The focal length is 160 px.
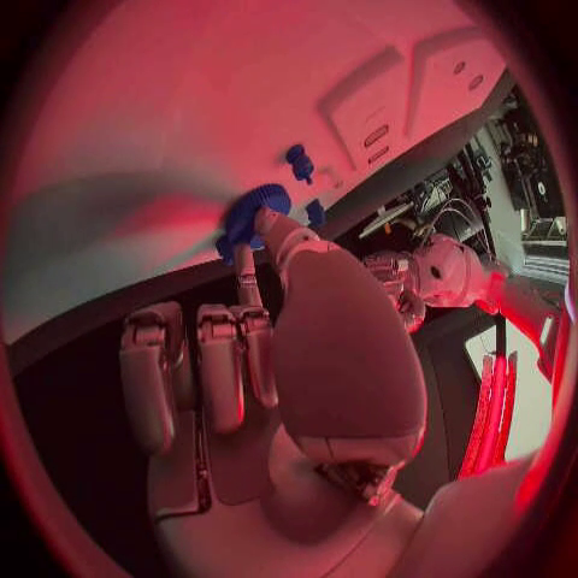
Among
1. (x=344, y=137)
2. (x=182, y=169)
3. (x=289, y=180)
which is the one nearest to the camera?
(x=182, y=169)

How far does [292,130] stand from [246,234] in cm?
7.2

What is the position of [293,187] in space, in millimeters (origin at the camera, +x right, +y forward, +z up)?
(8, 133, 72)

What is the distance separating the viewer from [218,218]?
11.6cm

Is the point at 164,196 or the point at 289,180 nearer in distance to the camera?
the point at 164,196

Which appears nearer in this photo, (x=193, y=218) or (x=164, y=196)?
(x=164, y=196)

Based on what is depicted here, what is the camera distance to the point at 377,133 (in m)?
0.09

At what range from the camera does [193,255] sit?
14.0 cm

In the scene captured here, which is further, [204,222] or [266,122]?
[204,222]

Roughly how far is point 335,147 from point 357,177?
9.4 cm

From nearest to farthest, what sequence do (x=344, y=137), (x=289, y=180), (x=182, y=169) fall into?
(x=182, y=169), (x=344, y=137), (x=289, y=180)

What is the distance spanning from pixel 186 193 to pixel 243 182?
3.7 cm

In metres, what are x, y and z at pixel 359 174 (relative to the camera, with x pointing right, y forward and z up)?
(0.091, 0.167, 0.112)

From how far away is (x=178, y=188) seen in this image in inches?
2.73

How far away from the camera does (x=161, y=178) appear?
0.189 ft

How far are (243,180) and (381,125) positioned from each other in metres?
0.11

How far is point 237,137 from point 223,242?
3.43 inches

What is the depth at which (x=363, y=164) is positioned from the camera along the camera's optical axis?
0.13 metres

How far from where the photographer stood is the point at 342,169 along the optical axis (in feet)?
0.46

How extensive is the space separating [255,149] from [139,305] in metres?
0.20

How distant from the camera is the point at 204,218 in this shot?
10.5 centimetres

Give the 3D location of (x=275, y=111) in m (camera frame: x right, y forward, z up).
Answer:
(-0.004, 0.059, 0.067)

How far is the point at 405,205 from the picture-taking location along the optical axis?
42.63 inches
